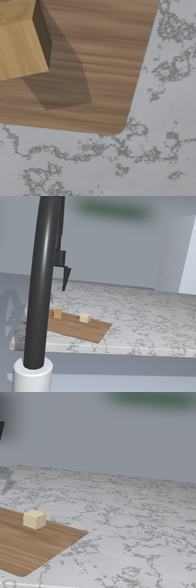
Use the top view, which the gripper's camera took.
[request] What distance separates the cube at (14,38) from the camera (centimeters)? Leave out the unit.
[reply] 19.4
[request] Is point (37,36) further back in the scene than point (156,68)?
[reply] no
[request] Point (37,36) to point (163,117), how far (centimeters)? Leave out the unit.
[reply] 10.9
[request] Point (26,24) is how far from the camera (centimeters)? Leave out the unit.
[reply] 19.0
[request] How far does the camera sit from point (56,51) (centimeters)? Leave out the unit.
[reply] 23.3
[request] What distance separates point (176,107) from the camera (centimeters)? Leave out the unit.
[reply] 26.1
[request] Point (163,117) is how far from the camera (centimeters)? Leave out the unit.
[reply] 26.5
